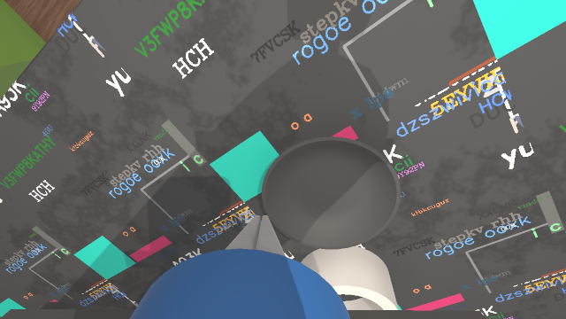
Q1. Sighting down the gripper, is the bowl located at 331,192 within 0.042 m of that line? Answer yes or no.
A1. No.

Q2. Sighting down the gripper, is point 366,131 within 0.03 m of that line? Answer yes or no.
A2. No.

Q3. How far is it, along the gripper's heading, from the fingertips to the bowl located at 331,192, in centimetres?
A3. 10.8 cm.

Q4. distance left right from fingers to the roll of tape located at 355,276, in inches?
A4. 3.0 in right.

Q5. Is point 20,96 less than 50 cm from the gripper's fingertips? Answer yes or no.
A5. Yes.

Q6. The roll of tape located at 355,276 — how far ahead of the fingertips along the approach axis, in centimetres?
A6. 8.5 cm.

